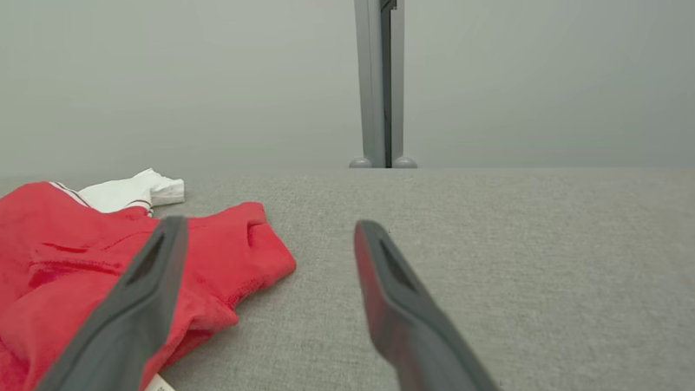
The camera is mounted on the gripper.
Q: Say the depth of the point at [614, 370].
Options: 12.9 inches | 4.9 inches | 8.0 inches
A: 8.0 inches
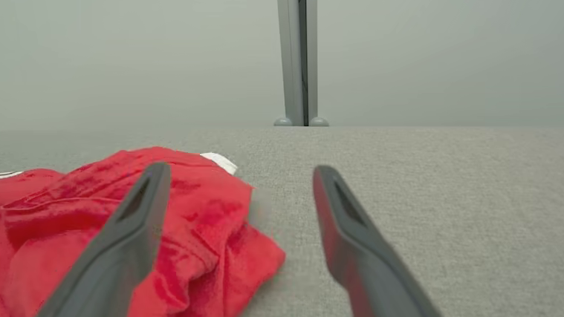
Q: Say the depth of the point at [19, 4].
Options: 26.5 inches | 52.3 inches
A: 26.5 inches
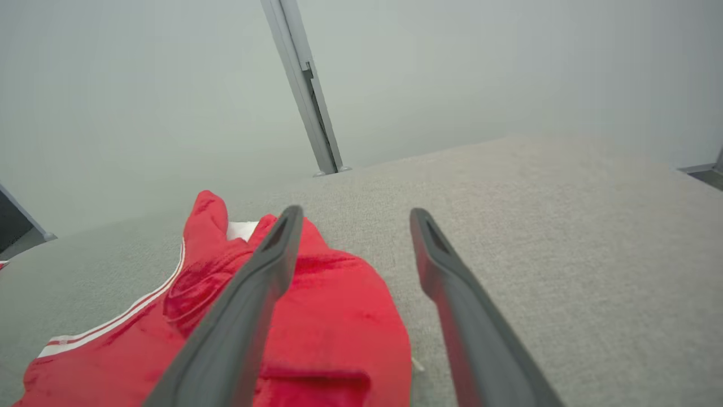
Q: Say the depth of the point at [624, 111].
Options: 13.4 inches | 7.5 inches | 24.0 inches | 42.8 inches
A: 24.0 inches
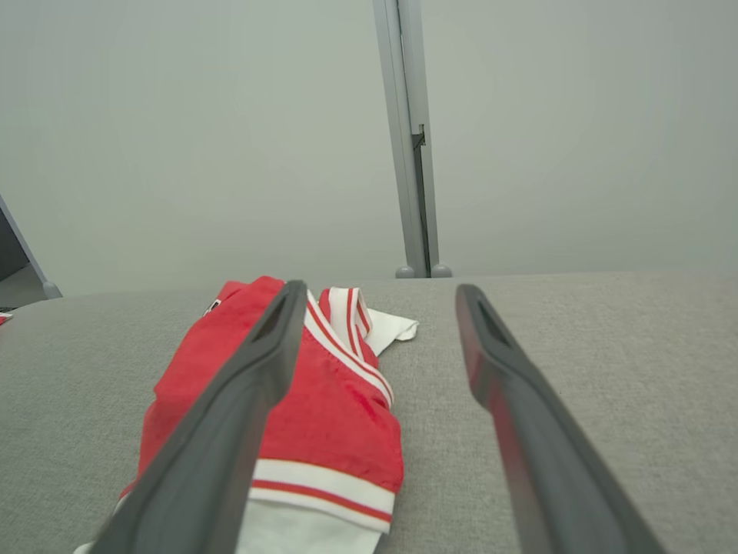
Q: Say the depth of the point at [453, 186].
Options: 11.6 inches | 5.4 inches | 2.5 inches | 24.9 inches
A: 24.9 inches
